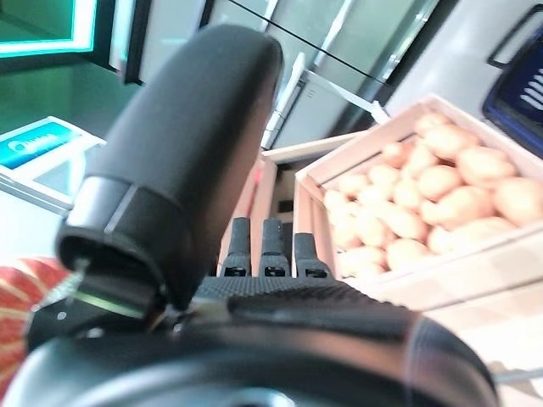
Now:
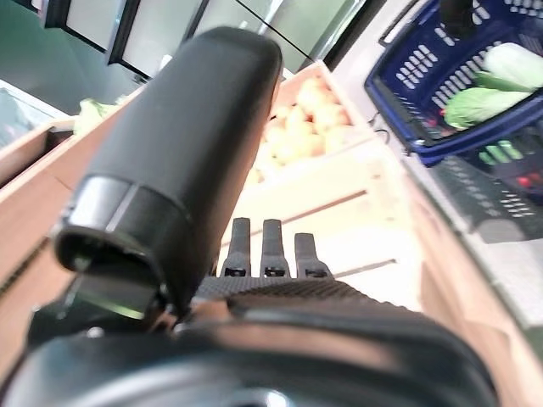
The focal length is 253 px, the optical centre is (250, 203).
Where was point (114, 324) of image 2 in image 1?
on the gripper
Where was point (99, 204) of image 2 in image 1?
on the gripper
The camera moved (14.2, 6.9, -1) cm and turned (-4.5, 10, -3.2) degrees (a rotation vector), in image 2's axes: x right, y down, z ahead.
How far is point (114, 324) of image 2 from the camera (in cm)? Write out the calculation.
In image 1: it moves with the camera, so can't triangulate
Estimated depth ≈ 4.8 cm
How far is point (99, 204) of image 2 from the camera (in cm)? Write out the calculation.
In image 1: it moves with the camera, so can't triangulate
Estimated depth ≈ 4.7 cm
